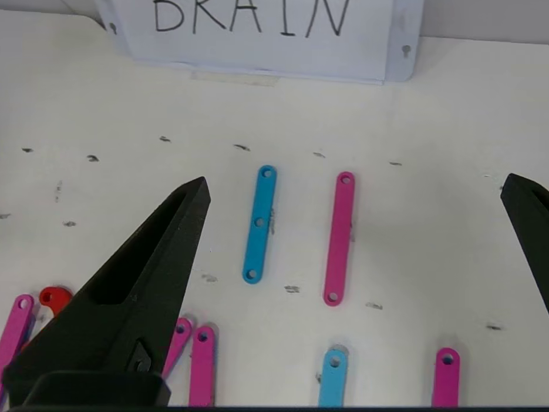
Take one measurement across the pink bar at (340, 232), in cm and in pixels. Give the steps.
Real span ≈ 12.8 cm
Edge pixels: (332, 306), (348, 171)
Apparent span = √((348 - 332)² + (306 - 171)²) = 136 px
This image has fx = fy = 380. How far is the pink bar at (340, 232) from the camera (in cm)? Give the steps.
Distance = focal length × real span / apparent span = 380 × 12.8 / 136 = 35.8 cm
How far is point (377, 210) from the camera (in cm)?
36.9
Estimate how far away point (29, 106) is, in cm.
45.1
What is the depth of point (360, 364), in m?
0.333
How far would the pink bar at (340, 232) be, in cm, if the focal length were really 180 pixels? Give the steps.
Distance = focal length × real span / apparent span = 180 × 12.8 / 136 = 16.9 cm
